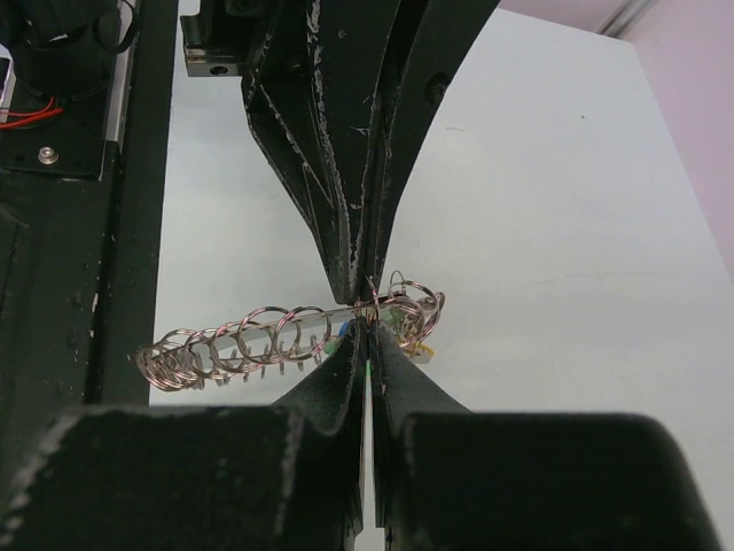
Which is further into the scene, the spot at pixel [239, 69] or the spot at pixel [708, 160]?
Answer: The spot at pixel [708, 160]
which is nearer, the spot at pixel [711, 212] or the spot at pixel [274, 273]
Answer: The spot at pixel [274, 273]
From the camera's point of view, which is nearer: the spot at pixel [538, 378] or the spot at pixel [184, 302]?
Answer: The spot at pixel [184, 302]
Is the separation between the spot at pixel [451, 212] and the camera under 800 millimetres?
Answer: Yes
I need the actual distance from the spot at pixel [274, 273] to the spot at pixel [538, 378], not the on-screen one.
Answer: 279 millimetres
